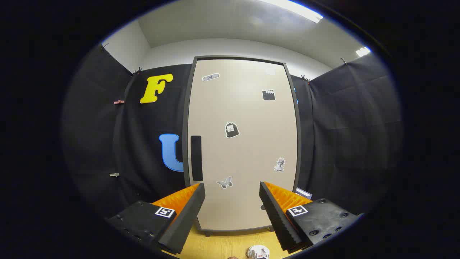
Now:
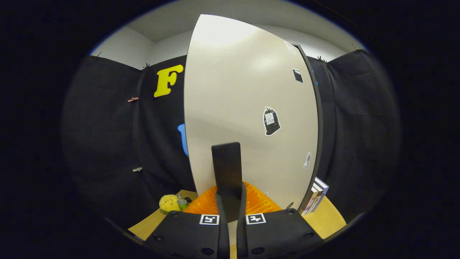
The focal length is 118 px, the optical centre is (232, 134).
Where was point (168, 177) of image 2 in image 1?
[144, 187]
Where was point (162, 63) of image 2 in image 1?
[153, 70]
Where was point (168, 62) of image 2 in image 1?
[159, 69]
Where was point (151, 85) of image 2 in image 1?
[139, 90]
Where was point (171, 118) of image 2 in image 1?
[153, 127]
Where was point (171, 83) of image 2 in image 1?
[159, 91]
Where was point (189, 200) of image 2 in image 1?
hidden
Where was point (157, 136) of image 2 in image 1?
[137, 143]
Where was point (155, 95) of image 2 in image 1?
[141, 101]
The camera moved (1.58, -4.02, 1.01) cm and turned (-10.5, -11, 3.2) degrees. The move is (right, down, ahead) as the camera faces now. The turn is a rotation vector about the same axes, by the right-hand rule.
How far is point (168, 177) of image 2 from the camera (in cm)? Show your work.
Same point in image 1: (144, 187)
Lens distortion: too large to triangulate
Estimated depth ~ 85.8 cm
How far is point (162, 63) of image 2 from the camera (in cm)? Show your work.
Same point in image 1: (153, 70)
Lens distortion: too large to triangulate
Estimated depth ~ 75.9 cm
